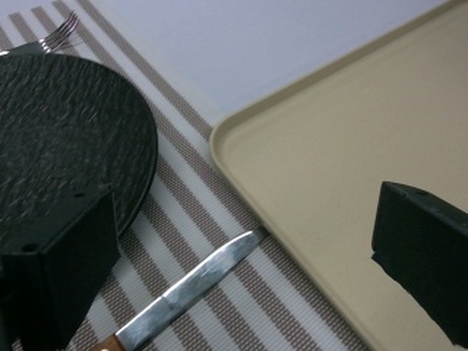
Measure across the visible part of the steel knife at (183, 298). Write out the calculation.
True span ≈ 1.6 cm
Opposite edges: (173, 286), (190, 307)
Apparent span = sqrt((190 - 173)^2 + (307 - 286)^2) = 27 px
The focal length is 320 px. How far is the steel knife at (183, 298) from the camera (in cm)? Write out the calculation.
Distance = focal length * true span / apparent span = 320 * 1.6 / 27 = 19.0 cm
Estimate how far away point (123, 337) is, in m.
0.17
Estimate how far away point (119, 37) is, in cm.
31.8
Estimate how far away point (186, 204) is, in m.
0.22
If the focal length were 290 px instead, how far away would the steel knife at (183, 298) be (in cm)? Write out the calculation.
Distance = focal length * true span / apparent span = 290 * 1.6 / 27 = 17.2 cm
